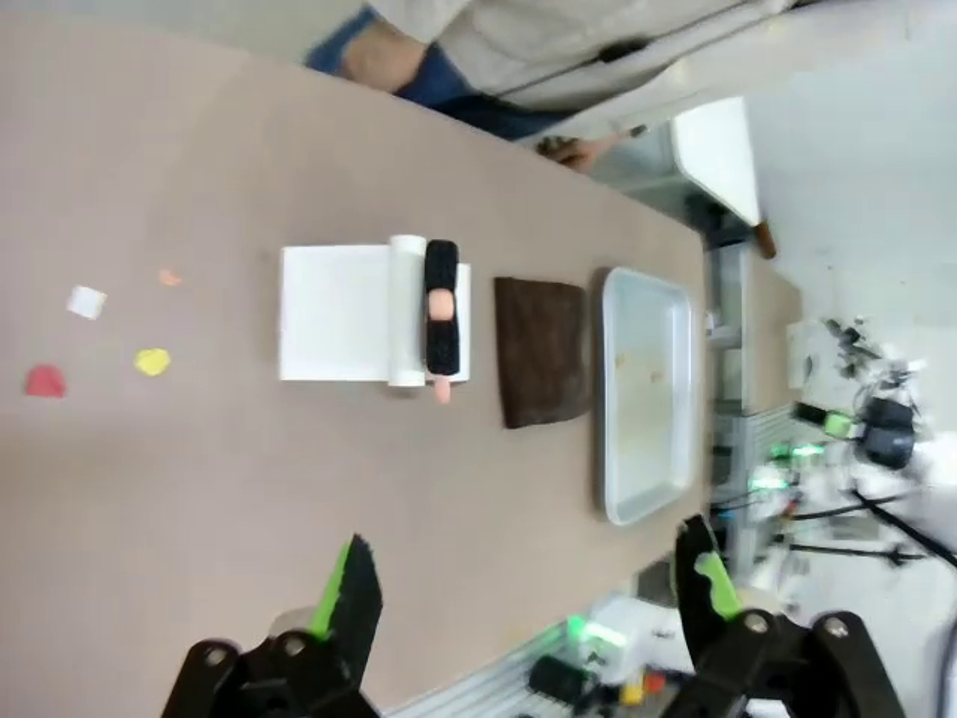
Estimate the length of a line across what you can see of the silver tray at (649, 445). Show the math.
Actual size ~ 36.1 cm
Edges: (648, 277), (648, 513)
Apparent size = 513 - 277 = 236 px
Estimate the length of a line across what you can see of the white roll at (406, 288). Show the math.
Actual size ~ 10.6 cm
Edges: (406, 386), (407, 235)
Apparent size = sqrt((407 - 406)**2 + (386 - 235)**2) = 151 px
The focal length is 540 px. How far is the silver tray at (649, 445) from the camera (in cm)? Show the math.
Depth = focal length * actual size / apparent size = 540 * 36.1 / 236 = 82.6 cm
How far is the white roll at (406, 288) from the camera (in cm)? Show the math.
Depth = focal length * actual size / apparent size = 540 * 10.6 / 151 = 37.9 cm
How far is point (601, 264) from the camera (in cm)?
72.5
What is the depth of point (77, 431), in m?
0.28
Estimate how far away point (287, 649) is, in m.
0.09
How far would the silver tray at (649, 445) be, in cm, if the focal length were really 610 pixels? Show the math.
Depth = focal length * actual size / apparent size = 610 * 36.1 / 236 = 93.3 cm
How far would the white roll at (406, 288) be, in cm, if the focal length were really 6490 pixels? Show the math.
Depth = focal length * actual size / apparent size = 6490 * 10.6 / 151 = 455.6 cm
